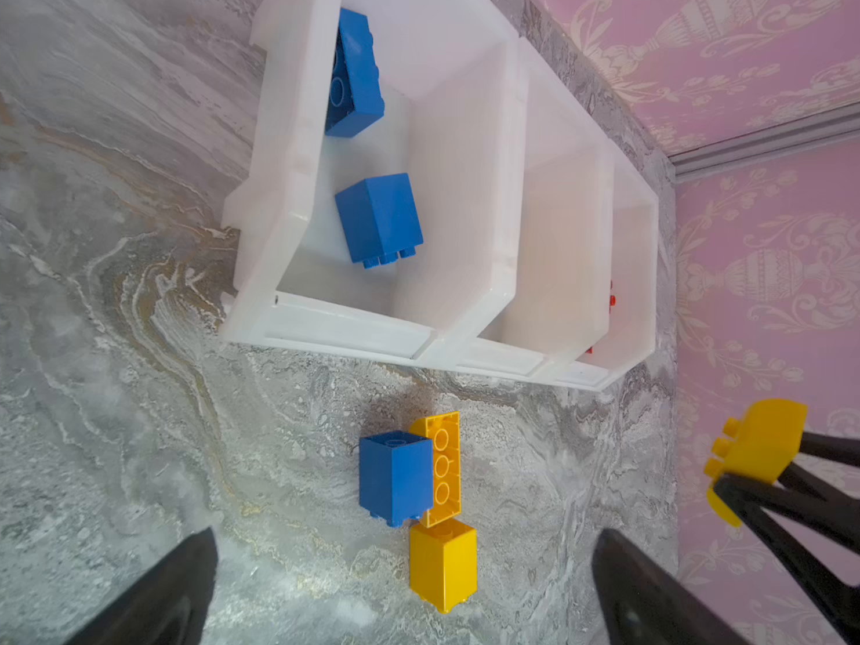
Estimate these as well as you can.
1. I need the approach-axis distance from the fingertips to the yellow lego near (445, 546). Give it in centimeters.
approximately 9.5 cm
2. Sideways adjustment for the yellow cube near (437, 427) in centimeters?
right 2.2 cm
3. The distance from the gripper fingertips to the blue lego near (395, 454) is what in centimeters?
approximately 12.1 cm
4. The blue brick near (356, 106): lateral and vertical shift needed to align the TCP in centimeters?
left 2.4 cm / up 9.3 cm
5. Figure out whether the yellow lego near (445, 546) lies left or right of the hand.
right
6. How far must the end effector move forward until its tips are level with the yellow cube near (437, 427) in centimeters?
approximately 14.0 cm
